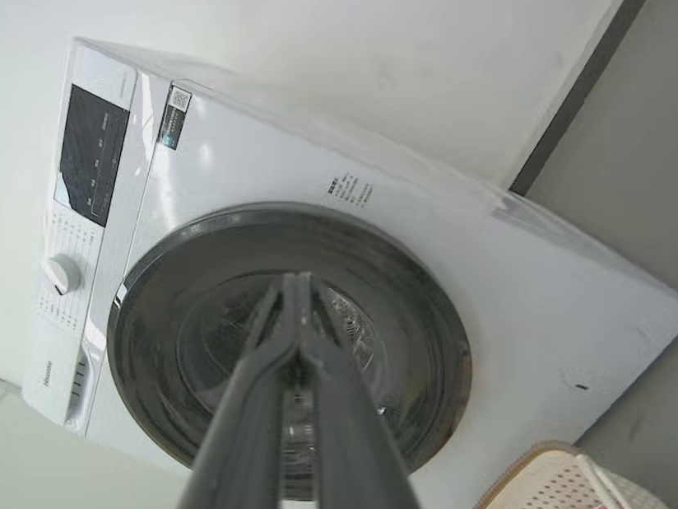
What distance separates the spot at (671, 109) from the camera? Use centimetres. 75.2 cm.
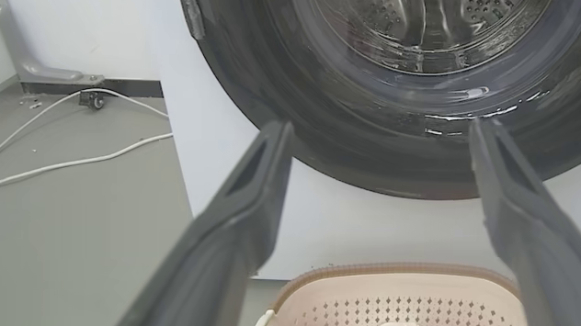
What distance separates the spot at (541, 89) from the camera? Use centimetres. 43.9 cm.
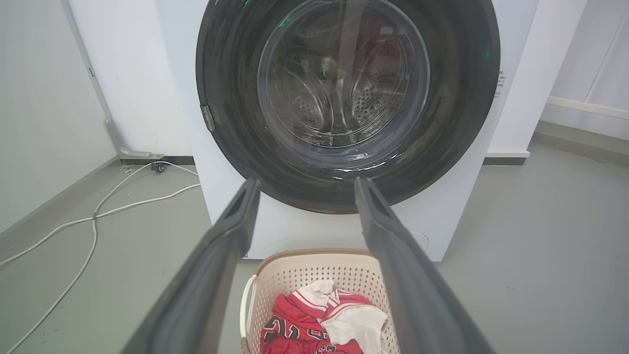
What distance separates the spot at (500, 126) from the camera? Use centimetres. 106.9 cm.
